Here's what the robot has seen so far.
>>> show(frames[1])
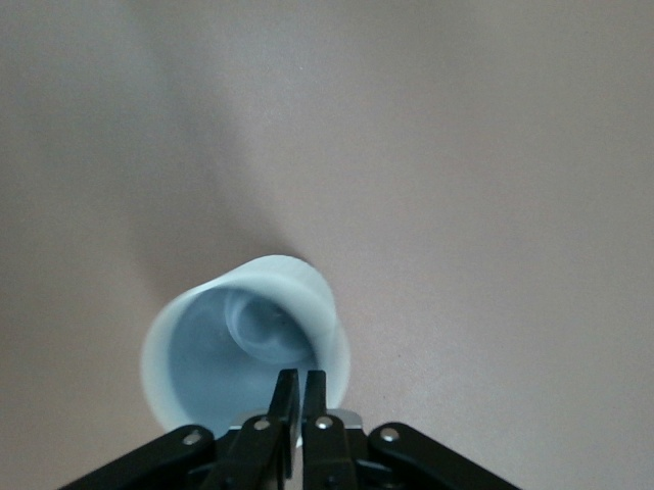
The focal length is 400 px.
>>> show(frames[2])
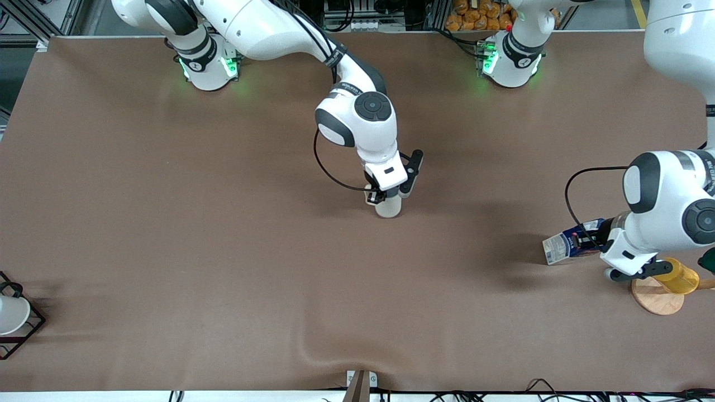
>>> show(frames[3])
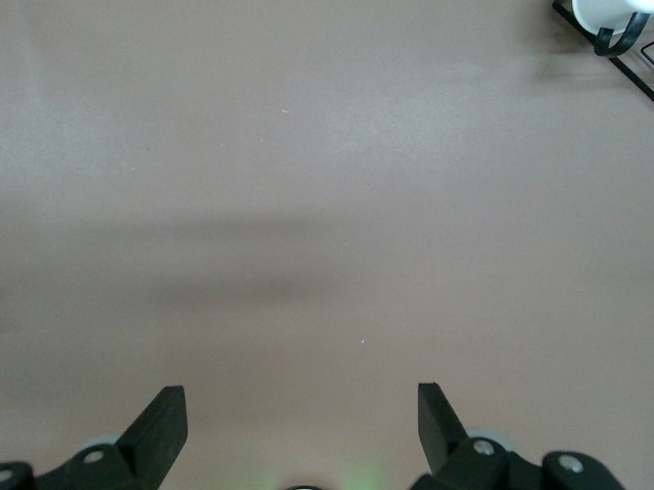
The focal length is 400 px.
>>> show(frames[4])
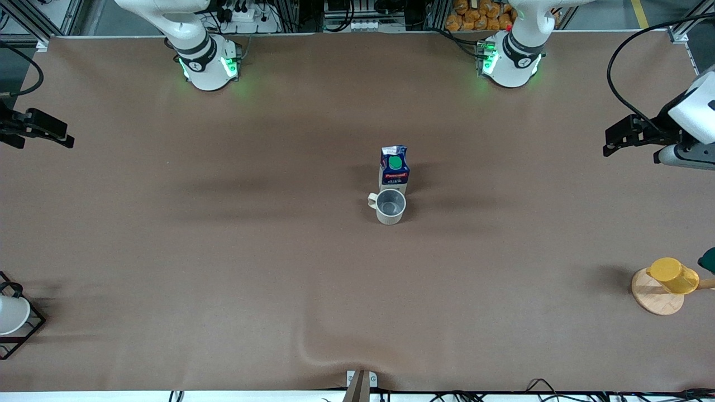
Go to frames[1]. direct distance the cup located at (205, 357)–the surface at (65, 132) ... 172 mm
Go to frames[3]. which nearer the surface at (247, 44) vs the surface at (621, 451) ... the surface at (247, 44)
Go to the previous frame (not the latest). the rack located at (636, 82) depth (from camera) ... 539 mm
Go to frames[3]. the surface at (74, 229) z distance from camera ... 603 mm
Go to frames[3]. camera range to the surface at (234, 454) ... 685 mm
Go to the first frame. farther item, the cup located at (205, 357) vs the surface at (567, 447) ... the surface at (567, 447)
